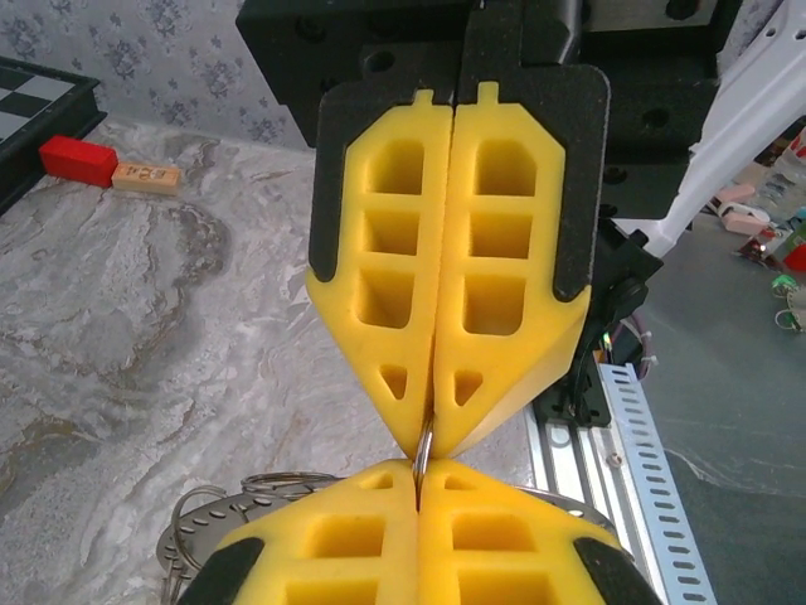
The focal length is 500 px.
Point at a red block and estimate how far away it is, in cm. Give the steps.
Location: (68, 158)
Opposite edges: (72, 179), (82, 141)
Span in the image = √((82 - 72)² + (179 - 141)²) = 39 px
Physical span ≈ 3.9 cm
Depth = focal length · physical span / span in the image = 500 · 3.9 / 39 = 50.0 cm
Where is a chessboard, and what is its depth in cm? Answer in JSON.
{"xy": [45, 101], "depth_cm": 51.0}
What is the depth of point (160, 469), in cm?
33.5
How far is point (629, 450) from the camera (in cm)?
42.9
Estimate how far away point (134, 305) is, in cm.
41.7
